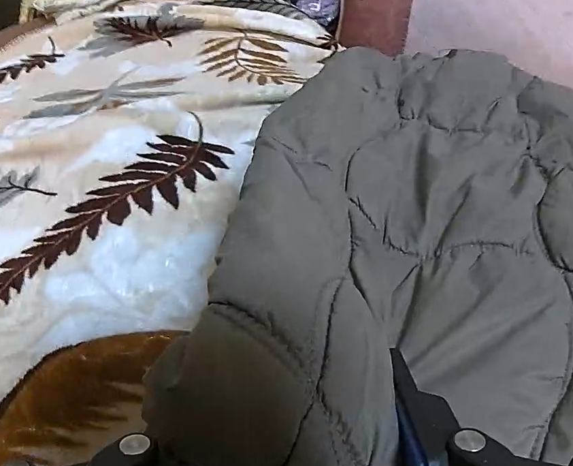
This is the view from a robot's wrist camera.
Prompt: In this image, which is closer: the spot at [495, 140] or the grey quilted jacket located at [542, 235]?
Response: Looking at the spot at [495, 140] and the grey quilted jacket located at [542, 235], what sits nearer the lens is the grey quilted jacket located at [542, 235].

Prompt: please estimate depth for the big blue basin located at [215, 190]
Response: No big blue basin in view, so I can't say.

